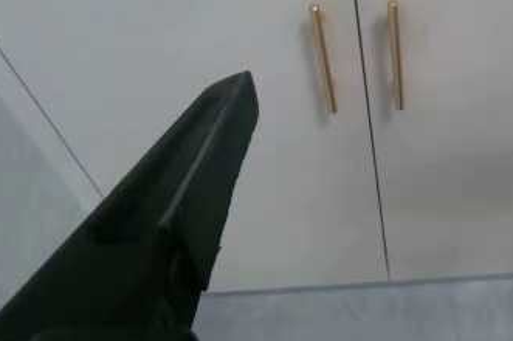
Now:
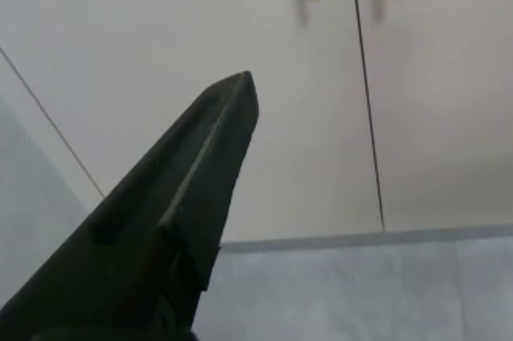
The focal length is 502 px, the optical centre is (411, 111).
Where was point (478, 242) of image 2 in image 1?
[473, 283]
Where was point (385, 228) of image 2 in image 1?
[390, 277]
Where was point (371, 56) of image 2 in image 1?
[380, 147]
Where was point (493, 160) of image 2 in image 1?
[486, 222]
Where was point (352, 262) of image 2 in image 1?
[360, 302]
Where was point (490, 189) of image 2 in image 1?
[483, 244]
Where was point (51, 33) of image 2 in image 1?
[109, 134]
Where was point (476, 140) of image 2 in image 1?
[471, 207]
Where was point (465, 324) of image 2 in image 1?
out of view
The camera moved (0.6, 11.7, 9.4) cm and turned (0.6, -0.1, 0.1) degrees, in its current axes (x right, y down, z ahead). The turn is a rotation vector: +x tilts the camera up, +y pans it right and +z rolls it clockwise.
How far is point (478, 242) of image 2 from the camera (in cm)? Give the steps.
In image 1: (473, 283)
Lens distortion: small
With the camera's turn undone = (473, 283) rotated by (-0.6, 0.1, -0.1) degrees = (474, 289)
Parallax in y = 289 - 242 = 47 px
Pixels from centre = 289 - 111 = 178 px
Depth = (focal length * move down - pixels from centre * move ahead) / parallax = (502 * 11.7 - 178 * 9.4) / 47 = (5873.4 - 1673.2) / 47 = 4200.2 / 47 = 89.4 cm
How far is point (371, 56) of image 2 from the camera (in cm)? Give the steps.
In image 1: (380, 147)
Lens distortion: small
With the camera's turn undone = (380, 147) rotated by (-0.6, 0.1, -0.1) degrees = (381, 152)
Parallax in y = 152 - 56 = 96 px
Pixels from centre = 152 - 111 = 41 px
Depth = (focal length * move down - pixels from centre * move ahead) / parallax = (502 * 11.7 - 41 * 9.4) / 96 = (5873.4 - 385.4) / 96 = 5488 / 96 = 57.2 cm
